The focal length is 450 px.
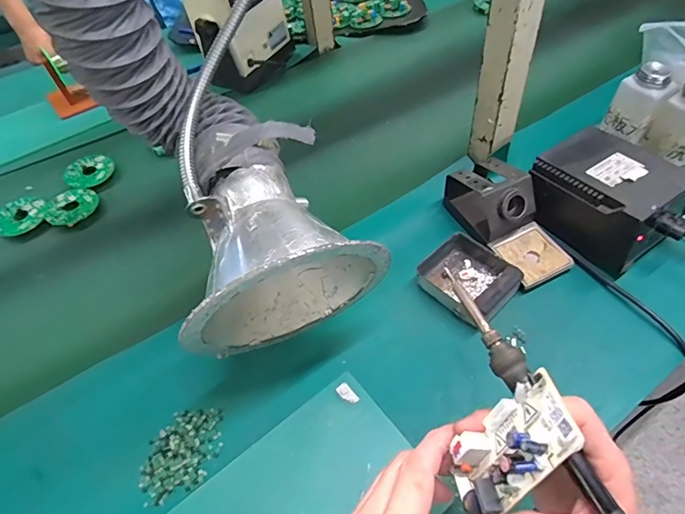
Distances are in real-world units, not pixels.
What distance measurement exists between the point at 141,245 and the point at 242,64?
1.149 feet

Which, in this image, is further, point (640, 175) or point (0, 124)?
point (0, 124)

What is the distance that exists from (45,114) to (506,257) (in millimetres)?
777

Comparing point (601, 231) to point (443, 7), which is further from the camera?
point (443, 7)

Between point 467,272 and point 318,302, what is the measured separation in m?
0.169

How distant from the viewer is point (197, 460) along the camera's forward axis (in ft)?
1.367

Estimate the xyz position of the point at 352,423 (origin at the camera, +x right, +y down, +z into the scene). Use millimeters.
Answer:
(11, 150, 416)

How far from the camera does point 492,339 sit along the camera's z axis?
29.9 centimetres

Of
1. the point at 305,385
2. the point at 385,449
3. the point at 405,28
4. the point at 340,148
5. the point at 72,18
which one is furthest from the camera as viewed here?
the point at 405,28

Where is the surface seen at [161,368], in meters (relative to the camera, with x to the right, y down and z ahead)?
(-0.183, 0.113, 0.481)

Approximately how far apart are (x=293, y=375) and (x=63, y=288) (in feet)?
1.110

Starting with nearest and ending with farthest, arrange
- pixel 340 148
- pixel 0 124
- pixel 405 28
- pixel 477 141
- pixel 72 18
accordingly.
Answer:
1. pixel 72 18
2. pixel 477 141
3. pixel 340 148
4. pixel 0 124
5. pixel 405 28

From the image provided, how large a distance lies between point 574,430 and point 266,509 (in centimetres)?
27.3

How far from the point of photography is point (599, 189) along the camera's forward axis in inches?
17.84

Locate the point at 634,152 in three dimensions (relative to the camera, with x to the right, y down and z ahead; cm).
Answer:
(32.5, -11.6, 47.5)

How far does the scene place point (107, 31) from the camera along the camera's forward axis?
1.138ft

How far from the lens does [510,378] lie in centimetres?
28.6

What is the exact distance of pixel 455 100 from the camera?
2.131 ft

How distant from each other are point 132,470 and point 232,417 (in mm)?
91

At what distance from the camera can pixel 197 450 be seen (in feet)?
1.385

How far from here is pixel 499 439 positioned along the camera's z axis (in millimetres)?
261

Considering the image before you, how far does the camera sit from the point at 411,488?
0.245 meters
